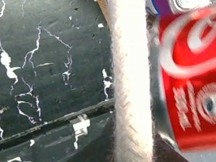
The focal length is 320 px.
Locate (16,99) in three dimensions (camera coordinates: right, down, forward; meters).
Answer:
(-0.090, 0.018, 0.325)

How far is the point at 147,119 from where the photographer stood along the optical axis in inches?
3.08

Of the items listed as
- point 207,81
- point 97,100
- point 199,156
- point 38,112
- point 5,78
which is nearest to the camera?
point 207,81

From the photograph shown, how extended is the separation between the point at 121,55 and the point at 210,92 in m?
0.051

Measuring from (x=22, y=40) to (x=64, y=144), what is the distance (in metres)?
0.149

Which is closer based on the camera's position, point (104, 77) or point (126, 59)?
point (126, 59)

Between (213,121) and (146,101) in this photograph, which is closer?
(146,101)

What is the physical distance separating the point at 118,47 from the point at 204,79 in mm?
49

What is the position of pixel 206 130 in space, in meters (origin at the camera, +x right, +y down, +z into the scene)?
(0.038, 0.019, 0.121)

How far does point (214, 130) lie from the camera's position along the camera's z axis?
12.0cm

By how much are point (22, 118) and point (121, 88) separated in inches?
11.04

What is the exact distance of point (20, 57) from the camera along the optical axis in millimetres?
305

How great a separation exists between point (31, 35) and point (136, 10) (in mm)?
232

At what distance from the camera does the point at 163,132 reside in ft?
0.417

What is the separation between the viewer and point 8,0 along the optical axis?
0.273m

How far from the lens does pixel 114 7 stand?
0.268 ft

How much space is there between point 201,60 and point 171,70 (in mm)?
12

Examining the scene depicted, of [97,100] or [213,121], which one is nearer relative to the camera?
[213,121]

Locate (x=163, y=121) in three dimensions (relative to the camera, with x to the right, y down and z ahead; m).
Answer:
(0.022, 0.016, 0.125)

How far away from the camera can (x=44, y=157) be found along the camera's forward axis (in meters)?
0.385

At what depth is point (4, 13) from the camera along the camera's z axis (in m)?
0.277

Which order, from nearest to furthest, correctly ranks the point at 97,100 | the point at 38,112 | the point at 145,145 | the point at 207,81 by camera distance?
1. the point at 145,145
2. the point at 207,81
3. the point at 38,112
4. the point at 97,100

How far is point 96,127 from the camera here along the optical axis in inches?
15.75
